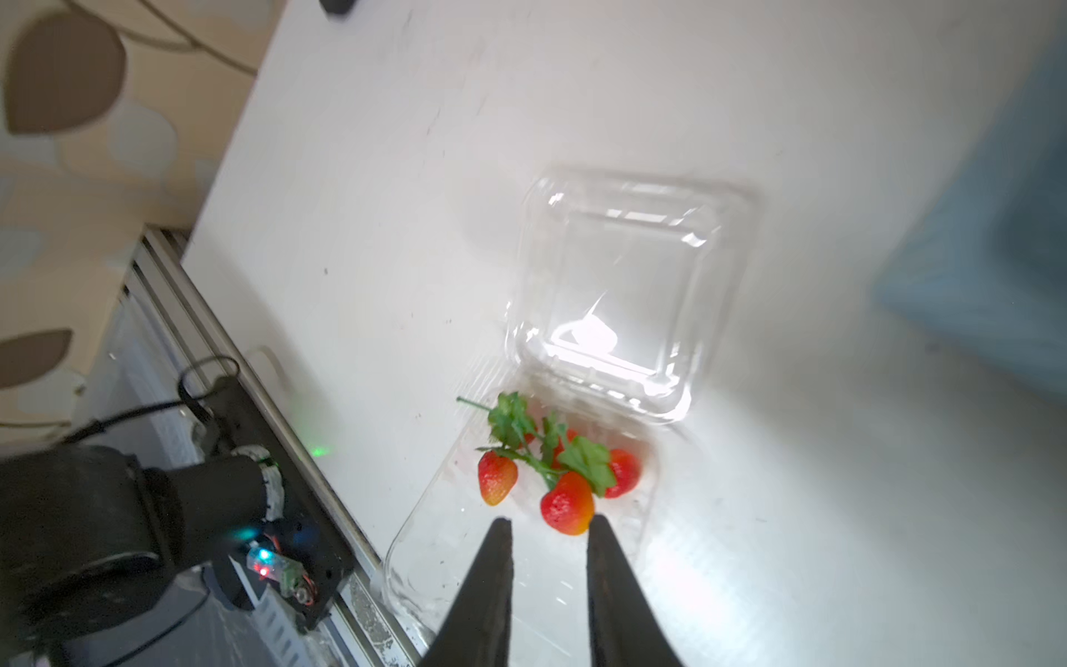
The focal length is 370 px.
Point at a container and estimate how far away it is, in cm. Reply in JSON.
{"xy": [631, 253], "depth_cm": 19.2}
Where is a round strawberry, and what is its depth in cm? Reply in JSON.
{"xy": [624, 464], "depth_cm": 17.9}
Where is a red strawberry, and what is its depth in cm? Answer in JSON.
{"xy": [568, 508], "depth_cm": 16.9}
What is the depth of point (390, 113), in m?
0.27
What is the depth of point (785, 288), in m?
0.17
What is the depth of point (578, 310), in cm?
20.1
